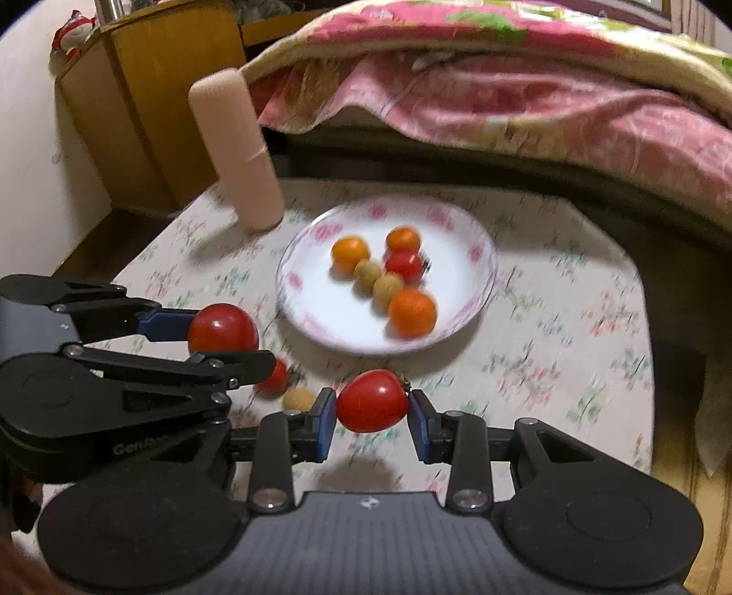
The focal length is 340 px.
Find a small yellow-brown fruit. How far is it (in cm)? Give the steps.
Pixel: (387, 283)
Edges: (375, 304), (396, 274)
Span in pixels = sqrt((396 - 375)^2 + (304 - 274)^2) = 37 px
Actual span ≈ 2.9 cm
Depth = focal length * actual span / span in pixels = 340 * 2.9 / 37 = 26.6 cm
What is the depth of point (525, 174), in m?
0.286
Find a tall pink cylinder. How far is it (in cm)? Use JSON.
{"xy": [219, 100], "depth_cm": 24.7}
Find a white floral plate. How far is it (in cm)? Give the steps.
Pixel: (321, 302)
Edges: (276, 275), (495, 275)
Span in pixels = 495 - 276 = 219 px
Actual span ≈ 17.9 cm
Depth = focal length * actual span / span in pixels = 340 * 17.9 / 219 = 27.8 cm
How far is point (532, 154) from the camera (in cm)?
24.9
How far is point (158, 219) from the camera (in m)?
0.750
